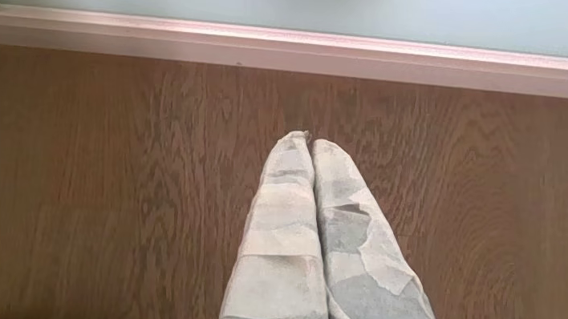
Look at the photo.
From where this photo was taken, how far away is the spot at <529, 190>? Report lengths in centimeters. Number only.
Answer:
71.7
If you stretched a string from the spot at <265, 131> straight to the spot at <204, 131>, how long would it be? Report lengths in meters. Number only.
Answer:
0.082
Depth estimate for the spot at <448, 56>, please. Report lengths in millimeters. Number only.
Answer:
681
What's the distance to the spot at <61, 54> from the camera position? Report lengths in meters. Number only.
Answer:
0.716
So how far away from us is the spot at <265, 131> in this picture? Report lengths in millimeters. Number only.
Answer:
709
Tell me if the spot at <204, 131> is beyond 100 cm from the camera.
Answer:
No
